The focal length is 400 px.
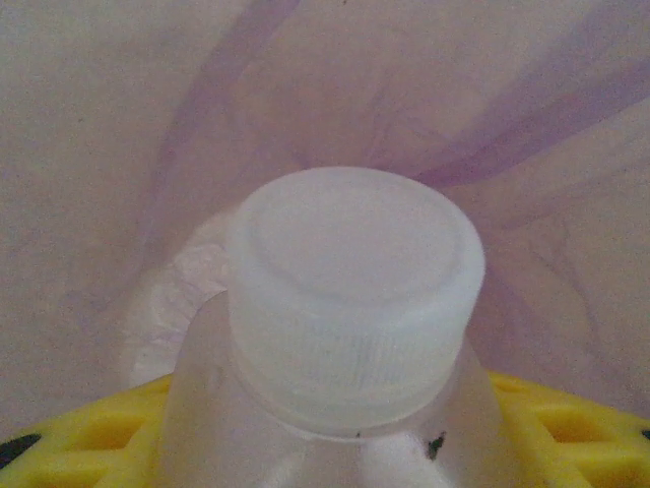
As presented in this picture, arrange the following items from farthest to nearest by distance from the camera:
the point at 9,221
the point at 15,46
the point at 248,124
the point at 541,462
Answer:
the point at 248,124 → the point at 9,221 → the point at 15,46 → the point at 541,462

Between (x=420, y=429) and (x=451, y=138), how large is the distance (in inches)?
4.19

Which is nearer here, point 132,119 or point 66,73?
point 66,73

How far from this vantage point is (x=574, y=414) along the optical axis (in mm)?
68

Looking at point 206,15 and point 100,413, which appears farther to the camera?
point 206,15

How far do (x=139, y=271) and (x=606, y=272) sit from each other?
236 mm

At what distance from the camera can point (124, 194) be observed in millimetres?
173

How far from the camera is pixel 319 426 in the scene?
63 millimetres

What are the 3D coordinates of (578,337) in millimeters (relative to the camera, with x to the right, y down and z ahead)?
(89, 33, 141)

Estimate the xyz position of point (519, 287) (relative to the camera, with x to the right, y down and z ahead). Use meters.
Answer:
(0.078, 0.018, 0.164)

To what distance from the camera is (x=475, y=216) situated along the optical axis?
0.17 m

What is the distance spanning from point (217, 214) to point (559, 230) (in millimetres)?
189

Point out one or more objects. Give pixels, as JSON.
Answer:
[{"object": "clear bottle", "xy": [230, 427]}]

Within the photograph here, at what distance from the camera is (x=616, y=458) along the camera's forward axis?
56mm

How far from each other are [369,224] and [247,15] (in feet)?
0.26

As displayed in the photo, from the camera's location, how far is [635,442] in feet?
0.19

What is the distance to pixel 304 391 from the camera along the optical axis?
61mm

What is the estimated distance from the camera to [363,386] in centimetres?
6.0
